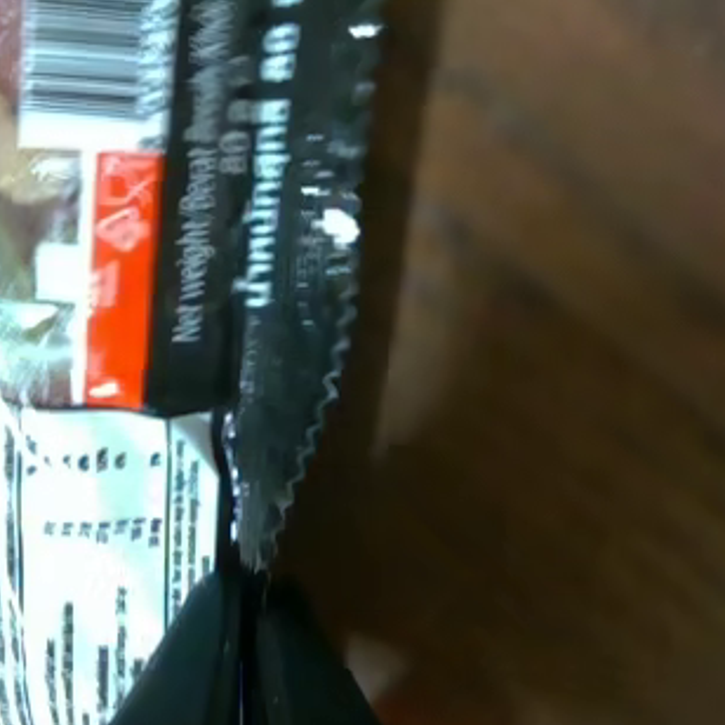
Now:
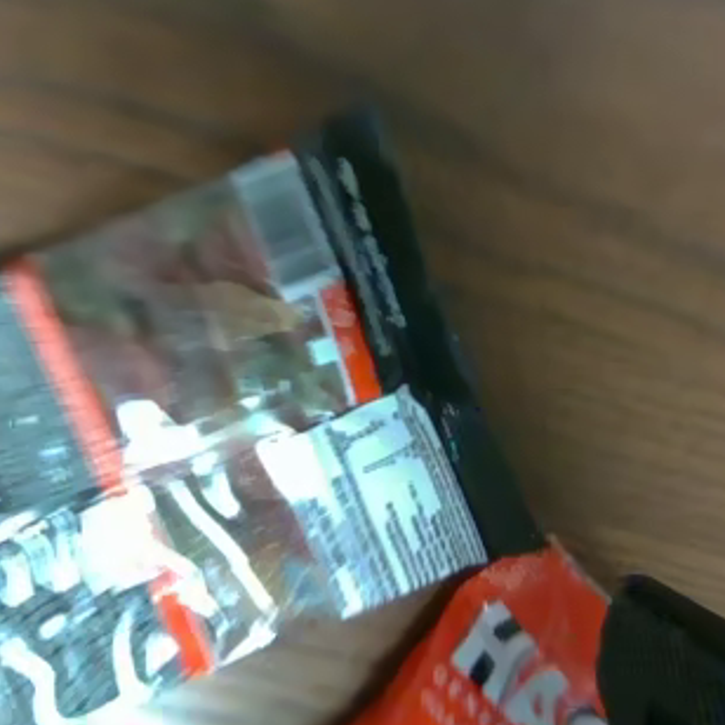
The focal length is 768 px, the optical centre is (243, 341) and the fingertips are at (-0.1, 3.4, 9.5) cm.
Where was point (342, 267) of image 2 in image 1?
[172, 125]
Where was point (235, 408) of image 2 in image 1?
out of view
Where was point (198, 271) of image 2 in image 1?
out of view
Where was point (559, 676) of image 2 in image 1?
out of view
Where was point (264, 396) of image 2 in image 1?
out of view
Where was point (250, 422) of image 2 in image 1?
out of view
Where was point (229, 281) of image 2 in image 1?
out of view
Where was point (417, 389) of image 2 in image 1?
[222, 436]
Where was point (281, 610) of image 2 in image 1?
out of view
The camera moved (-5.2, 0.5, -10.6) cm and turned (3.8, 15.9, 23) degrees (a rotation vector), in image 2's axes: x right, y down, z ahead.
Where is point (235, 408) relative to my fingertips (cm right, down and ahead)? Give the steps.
Same point in image 1: out of view, so can't triangulate
Depth by eye ~ 18.4 cm
Right of the camera = (x - centre x) * depth / focal length = (235 - 243) * 18.4 / 768 = -0.2 cm
Down from the camera = (y - centre y) * depth / focal length = (408 - 341) * 18.4 / 768 = 1.6 cm
From the fingertips = (right, down, depth) - fingertips = (-0.2, 1.6, 18.4) - (-0.1, 3.4, 9.5) = (-0.1, -1.8, 8.9) cm
Between the fingers? no
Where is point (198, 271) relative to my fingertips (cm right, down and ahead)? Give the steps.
Same point in image 1: out of view, so can't triangulate
Depth by eye ~ 18.3 cm
Right of the camera = (x - centre x) * depth / focal length = (198 - 243) * 18.3 / 768 = -1.1 cm
Down from the camera = (y - centre y) * depth / focal length = (271 - 341) * 18.3 / 768 = -1.7 cm
From the fingertips = (right, down, depth) - fingertips = (-1.1, -1.7, 18.3) - (-0.1, 3.4, 9.5) = (-1.0, -5.1, 8.8) cm
Between the fingers? no
